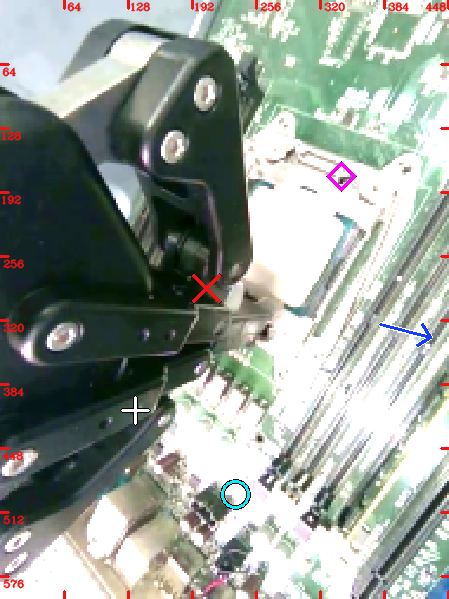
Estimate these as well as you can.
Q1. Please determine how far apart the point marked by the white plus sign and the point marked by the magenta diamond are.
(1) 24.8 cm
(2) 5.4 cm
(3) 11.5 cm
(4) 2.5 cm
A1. (3) 11.5 cm

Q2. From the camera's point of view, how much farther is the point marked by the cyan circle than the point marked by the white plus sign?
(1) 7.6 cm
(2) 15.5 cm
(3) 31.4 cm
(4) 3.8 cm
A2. (1) 7.6 cm

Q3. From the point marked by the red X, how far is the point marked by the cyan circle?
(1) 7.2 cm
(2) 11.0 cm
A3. (2) 11.0 cm

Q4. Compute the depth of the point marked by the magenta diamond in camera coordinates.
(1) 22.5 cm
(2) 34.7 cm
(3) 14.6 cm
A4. (3) 14.6 cm

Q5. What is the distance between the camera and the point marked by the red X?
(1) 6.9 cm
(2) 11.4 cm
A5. (2) 11.4 cm

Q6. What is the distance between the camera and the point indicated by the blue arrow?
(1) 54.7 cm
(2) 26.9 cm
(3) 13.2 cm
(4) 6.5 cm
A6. (3) 13.2 cm

